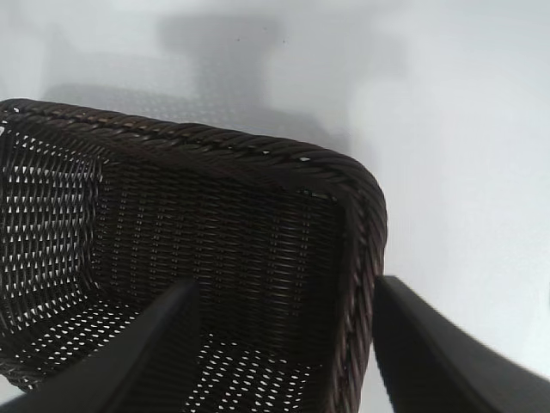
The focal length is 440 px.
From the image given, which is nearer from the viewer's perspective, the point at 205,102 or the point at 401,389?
the point at 401,389

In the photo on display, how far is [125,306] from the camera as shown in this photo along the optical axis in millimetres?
352

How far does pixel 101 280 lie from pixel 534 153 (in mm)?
325

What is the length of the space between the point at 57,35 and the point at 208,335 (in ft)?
0.931

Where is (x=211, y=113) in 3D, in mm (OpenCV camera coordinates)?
(-50, -64, 335)

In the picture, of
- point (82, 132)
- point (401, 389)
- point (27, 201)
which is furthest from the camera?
point (27, 201)

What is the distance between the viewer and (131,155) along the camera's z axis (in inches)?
13.15

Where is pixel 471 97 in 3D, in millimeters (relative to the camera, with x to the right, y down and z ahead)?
(122, -63, 281)

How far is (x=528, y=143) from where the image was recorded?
27.0 cm

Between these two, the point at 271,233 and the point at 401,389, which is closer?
the point at 401,389

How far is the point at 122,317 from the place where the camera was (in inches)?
13.53

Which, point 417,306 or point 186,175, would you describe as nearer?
point 417,306

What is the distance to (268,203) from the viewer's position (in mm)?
316

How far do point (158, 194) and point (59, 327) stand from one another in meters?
0.121

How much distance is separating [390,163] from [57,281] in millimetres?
267

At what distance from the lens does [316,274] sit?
11.95 inches

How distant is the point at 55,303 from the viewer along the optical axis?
342 mm

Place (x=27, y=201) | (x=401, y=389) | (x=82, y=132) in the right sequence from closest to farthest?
(x=401, y=389) < (x=82, y=132) < (x=27, y=201)

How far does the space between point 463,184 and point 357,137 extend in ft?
0.243

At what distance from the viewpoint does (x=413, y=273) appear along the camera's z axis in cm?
28.7

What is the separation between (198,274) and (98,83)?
180 millimetres

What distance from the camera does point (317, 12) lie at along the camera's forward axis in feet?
1.030

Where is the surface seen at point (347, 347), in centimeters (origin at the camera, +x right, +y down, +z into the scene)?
(3.4, 7.3, 21.4)
